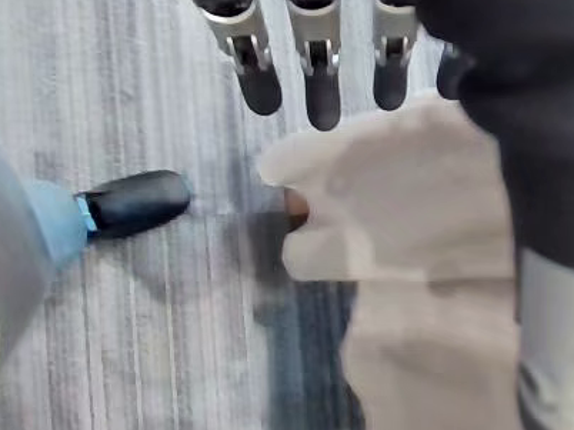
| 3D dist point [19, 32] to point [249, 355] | 50.7 cm. |
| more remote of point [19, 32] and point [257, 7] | Point [19, 32]. |
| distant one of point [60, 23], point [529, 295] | Point [60, 23]. |
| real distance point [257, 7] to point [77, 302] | 53.9 cm. |
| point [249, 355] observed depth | 63.1 cm. |
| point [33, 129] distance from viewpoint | 56.4 cm. |
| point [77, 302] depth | 57.7 cm. |
